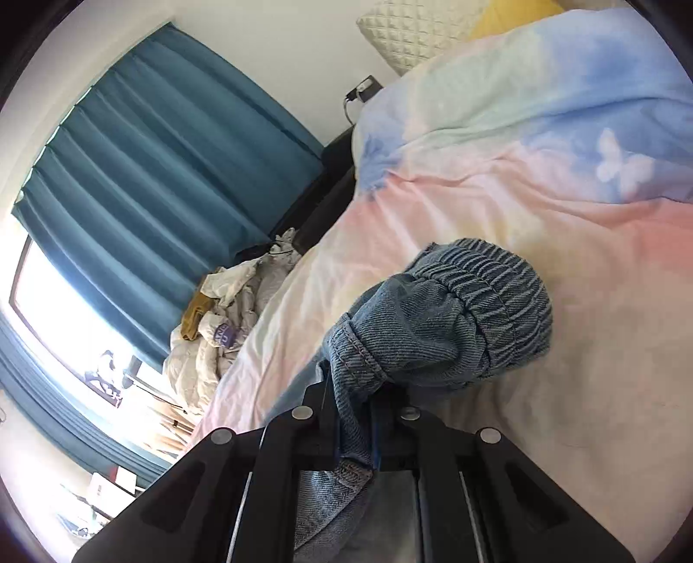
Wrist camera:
Distance (the bed seen at x=497, y=182, the elastic waistband seen at x=497, y=295)	0.266 metres.
lens-to-bed seen at x=497, y=182 distance	0.281 metres.
the jeans seen at x=438, y=325 depth value	0.090 metres.
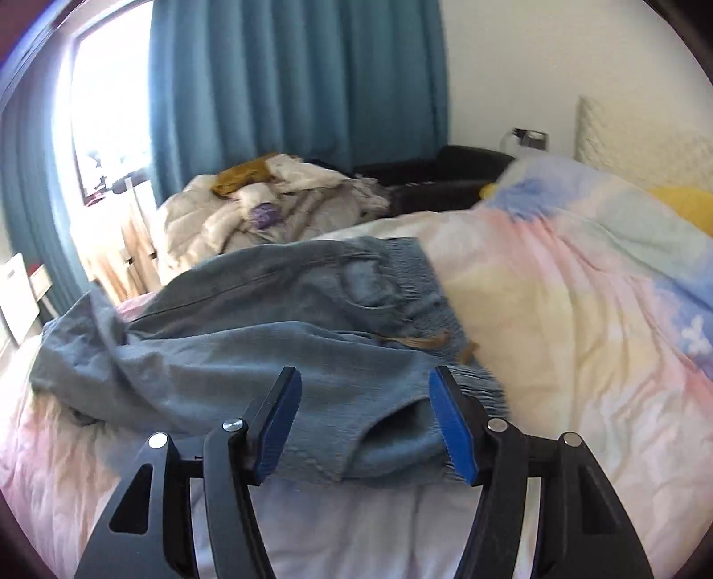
Distance (the point at x=265, y=522, the point at x=529, y=189)	0.860 metres.
lens-to-point at x=265, y=522 distance	0.156 metres.
the point at x=292, y=98 depth value	1.075 metres.
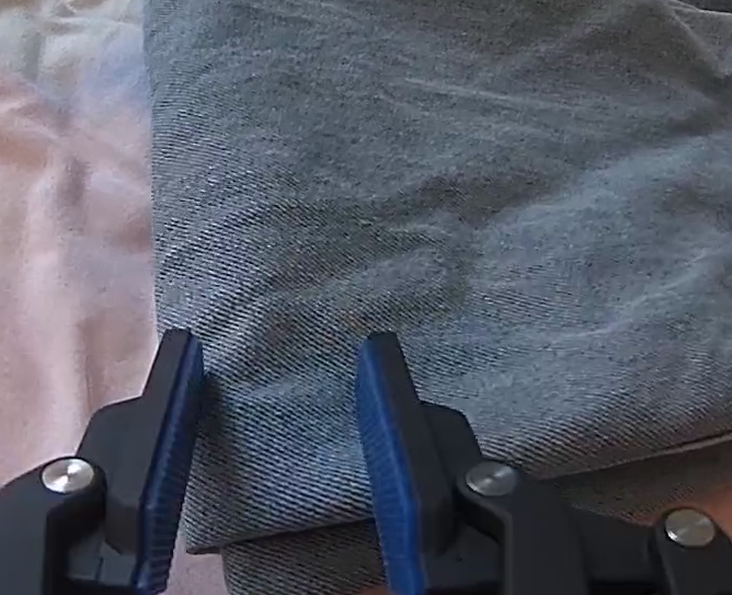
Distance (the point at x=141, y=226, the point at x=335, y=570)	0.105 metres.
lens-to-point at x=559, y=31 distance	0.214 metres.
the point at x=141, y=226 depth value	0.173 metres.
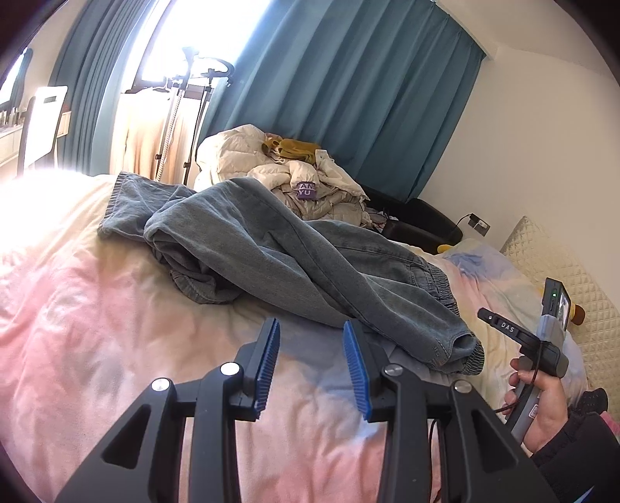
Distance (the point at x=447, y=363, the grey-blue jeans seen at x=294, y=255)	0.350 metres.
lens-to-grey-blue jeans seen at x=294, y=255 distance	0.373 metres.
the point at x=347, y=215 depth value	1.157 metres.
